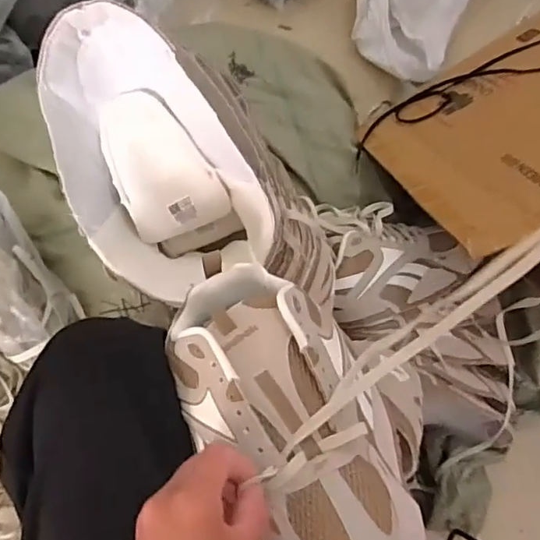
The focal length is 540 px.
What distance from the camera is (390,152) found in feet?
2.35

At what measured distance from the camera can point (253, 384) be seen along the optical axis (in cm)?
37.0

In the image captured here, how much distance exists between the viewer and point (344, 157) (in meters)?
0.73

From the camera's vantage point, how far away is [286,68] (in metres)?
0.76

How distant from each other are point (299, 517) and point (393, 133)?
559 millimetres

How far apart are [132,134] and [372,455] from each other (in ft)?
1.05

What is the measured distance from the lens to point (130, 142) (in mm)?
467

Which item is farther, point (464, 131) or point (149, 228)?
point (464, 131)

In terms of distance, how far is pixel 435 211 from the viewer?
0.58 meters

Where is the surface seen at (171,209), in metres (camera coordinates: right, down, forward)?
(-0.094, -0.057, 0.511)

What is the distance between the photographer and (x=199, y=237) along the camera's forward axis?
0.55 meters

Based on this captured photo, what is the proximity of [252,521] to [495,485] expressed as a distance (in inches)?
22.19

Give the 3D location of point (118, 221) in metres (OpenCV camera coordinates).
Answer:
(-0.138, -0.044, 0.491)

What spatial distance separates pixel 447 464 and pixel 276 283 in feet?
1.24

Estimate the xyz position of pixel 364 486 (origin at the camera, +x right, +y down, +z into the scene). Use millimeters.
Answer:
(58, 136, 341)

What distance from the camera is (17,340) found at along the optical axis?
55.9 cm

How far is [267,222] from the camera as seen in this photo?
18.25 inches

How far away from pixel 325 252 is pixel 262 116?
0.849 feet

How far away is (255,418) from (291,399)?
29 mm
